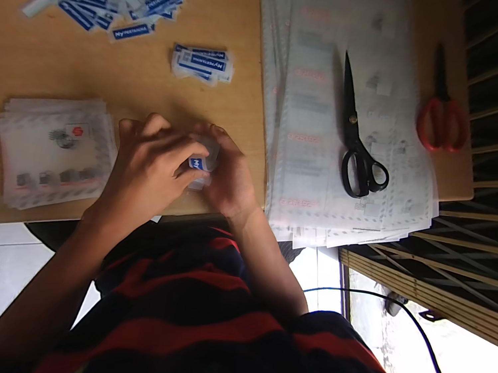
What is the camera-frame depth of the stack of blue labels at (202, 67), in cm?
32.9
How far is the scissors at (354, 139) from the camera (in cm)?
36.8
